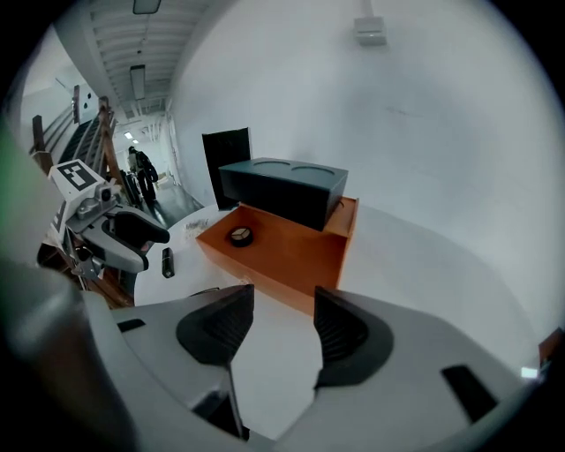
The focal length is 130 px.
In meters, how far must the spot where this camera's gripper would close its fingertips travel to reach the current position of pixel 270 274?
0.12

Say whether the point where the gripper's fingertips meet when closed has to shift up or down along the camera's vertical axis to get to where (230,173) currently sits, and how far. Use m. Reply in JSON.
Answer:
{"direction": "up", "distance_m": 0.154}

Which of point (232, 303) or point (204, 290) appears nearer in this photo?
point (232, 303)

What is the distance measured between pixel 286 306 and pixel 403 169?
455 mm

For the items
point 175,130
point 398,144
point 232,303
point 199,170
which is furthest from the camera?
point 175,130

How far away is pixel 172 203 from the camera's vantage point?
7.739 feet

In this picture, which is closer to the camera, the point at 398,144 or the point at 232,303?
the point at 232,303

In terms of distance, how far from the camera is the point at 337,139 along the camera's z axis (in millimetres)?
388

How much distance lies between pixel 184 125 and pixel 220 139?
74.93 inches

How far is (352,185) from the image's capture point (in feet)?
1.39

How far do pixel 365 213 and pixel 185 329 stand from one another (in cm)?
45.8

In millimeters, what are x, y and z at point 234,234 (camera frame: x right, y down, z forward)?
(-105, 22, 276)

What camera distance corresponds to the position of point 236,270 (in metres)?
0.19

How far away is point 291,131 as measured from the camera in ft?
1.58

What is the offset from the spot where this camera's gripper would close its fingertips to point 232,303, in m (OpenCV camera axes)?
(-0.023, -0.006, -0.037)

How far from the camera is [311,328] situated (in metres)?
0.15

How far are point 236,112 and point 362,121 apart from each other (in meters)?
0.71

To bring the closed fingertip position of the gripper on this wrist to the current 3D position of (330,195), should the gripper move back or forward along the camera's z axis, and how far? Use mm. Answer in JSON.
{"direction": "forward", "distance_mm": 59}

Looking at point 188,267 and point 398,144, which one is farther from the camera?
point 398,144

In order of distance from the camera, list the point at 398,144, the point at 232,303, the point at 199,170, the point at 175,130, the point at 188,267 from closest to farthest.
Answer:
the point at 232,303 < the point at 188,267 < the point at 398,144 < the point at 199,170 < the point at 175,130

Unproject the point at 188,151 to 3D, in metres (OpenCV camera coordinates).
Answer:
(-1.370, -1.051, 1.549)

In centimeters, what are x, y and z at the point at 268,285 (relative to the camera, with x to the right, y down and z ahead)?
(-1.9, 7.8, 16.0)

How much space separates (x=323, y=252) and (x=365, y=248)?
0.10 m

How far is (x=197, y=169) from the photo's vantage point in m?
1.52

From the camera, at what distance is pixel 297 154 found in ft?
1.70

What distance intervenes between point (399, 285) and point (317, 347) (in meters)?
0.17

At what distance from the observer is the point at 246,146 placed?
317mm
